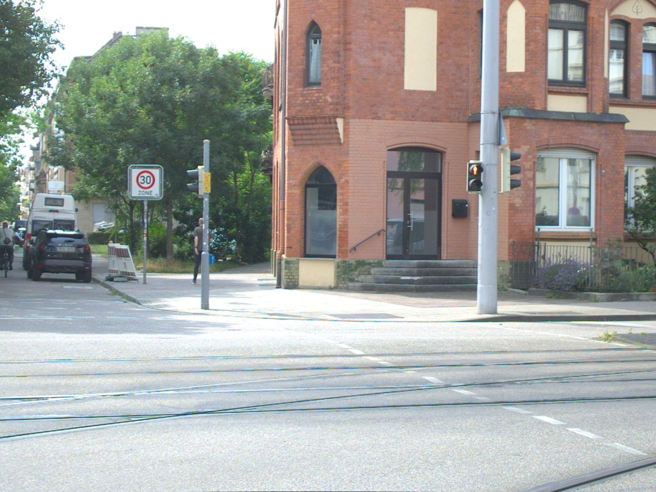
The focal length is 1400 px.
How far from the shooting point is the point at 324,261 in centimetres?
3515

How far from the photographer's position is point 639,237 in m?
37.6

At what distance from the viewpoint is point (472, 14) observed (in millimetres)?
35632

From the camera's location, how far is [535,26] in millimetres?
34265

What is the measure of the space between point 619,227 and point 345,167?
22.9ft

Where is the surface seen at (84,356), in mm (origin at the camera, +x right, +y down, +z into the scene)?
(-2813, 1264, 16196)

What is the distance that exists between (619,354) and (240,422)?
8.20 meters

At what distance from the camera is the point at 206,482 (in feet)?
27.2

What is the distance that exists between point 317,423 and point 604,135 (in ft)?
82.3

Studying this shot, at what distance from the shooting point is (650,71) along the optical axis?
37856mm

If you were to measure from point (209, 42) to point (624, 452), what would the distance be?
4813cm

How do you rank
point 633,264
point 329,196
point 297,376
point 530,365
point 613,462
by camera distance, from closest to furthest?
point 613,462
point 297,376
point 530,365
point 633,264
point 329,196

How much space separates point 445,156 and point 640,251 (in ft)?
20.7

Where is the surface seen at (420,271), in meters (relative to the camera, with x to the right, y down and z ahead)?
(2.25, 0.62, 34.25)

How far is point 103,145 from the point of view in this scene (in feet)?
188

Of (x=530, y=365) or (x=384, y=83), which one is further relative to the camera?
(x=384, y=83)

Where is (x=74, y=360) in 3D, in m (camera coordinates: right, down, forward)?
(-2.86, 1.28, 15.81)

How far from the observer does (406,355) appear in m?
17.3

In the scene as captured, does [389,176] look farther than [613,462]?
Yes

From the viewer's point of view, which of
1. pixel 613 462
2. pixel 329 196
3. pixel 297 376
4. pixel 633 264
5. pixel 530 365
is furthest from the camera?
pixel 329 196

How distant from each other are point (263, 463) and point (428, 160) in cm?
3187

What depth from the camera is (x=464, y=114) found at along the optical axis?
35.6m

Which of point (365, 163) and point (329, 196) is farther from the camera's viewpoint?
point (329, 196)
